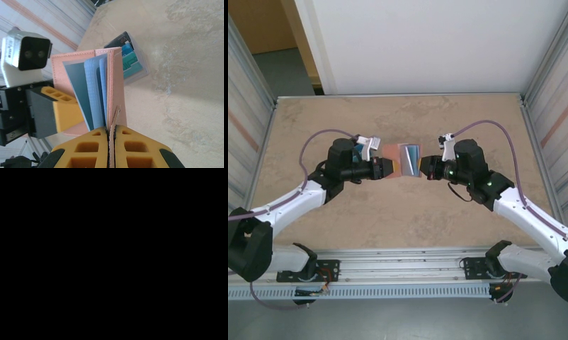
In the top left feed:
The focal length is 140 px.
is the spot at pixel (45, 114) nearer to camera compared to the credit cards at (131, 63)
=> yes
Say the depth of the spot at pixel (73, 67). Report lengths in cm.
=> Approximately 10.8 cm.
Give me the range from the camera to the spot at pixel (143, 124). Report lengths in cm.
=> The spot at pixel (143, 124) sits about 32.4 cm away.
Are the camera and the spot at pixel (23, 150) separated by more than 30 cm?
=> yes
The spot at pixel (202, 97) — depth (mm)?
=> I'd say 268 mm.
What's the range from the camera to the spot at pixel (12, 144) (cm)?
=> Roughly 65.5 cm from the viewpoint.
